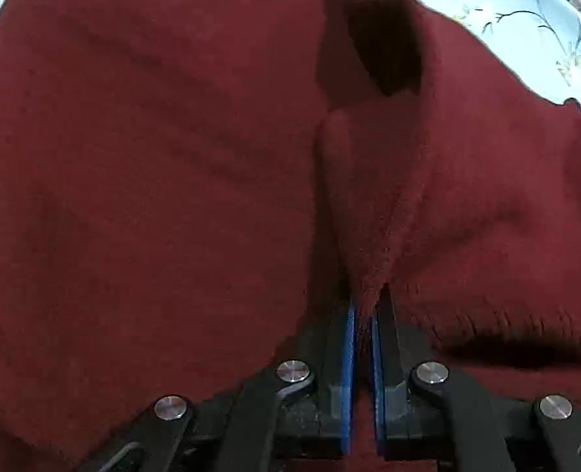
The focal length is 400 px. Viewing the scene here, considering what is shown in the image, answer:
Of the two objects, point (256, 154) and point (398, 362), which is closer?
point (398, 362)

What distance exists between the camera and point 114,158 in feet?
0.352

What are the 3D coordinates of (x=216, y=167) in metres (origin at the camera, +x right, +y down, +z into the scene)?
(-0.023, -0.020, 0.118)

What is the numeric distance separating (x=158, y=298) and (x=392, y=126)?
88mm

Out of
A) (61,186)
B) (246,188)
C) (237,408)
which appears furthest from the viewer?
(246,188)

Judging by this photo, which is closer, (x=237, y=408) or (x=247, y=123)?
(x=237, y=408)

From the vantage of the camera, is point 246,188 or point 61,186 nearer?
point 61,186

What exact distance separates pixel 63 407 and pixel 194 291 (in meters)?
0.049

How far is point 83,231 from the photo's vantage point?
0.327 ft

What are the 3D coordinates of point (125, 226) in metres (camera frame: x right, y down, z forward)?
(-0.046, -0.002, 0.104)

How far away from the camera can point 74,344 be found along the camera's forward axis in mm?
91

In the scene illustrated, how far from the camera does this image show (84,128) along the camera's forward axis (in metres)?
0.105

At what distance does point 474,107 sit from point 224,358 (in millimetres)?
124

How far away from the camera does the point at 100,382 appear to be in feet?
0.293

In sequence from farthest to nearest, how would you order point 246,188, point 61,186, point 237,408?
point 246,188 > point 61,186 > point 237,408

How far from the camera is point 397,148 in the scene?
0.116 m

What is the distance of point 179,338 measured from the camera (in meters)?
0.100

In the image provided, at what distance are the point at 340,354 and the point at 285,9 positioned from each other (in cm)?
14.0

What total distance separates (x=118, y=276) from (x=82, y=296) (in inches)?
0.47

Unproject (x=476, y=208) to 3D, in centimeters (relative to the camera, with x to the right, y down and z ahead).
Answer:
(6.7, -0.9, 13.4)

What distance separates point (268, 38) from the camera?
0.464 feet

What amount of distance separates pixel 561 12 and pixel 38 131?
44.3 cm

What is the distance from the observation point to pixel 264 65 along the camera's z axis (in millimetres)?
136
